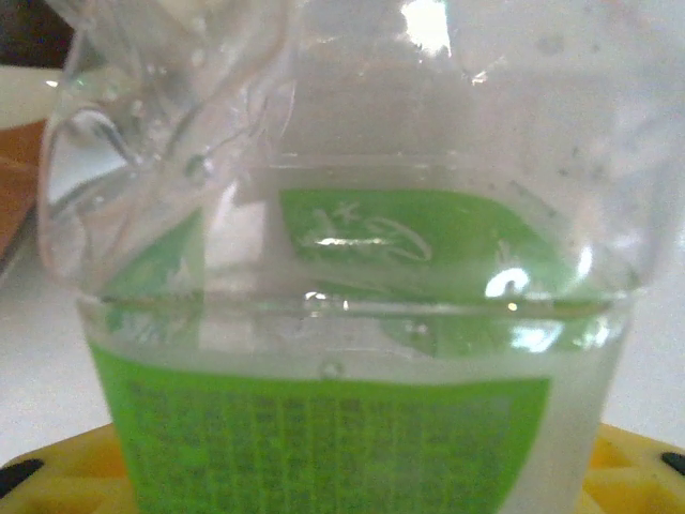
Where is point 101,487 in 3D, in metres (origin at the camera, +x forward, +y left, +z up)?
(0.057, 0.033, -0.032)

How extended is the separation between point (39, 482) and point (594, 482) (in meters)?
0.077

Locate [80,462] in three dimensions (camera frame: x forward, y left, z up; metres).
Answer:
(0.063, 0.040, -0.031)

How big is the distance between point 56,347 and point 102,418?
2.5 cm

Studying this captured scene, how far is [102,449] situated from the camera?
0.219ft

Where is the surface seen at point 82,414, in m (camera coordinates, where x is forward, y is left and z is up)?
(0.121, 0.075, -0.046)

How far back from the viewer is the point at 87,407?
12.0cm

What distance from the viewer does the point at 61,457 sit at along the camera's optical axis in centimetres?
6.4

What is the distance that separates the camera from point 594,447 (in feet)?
0.224

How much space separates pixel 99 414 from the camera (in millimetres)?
120

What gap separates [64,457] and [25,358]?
6.7 cm

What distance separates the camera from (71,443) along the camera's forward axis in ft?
0.224

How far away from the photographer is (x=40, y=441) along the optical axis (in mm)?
126

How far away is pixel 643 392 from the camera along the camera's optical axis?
0.347 feet

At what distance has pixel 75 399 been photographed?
119 mm
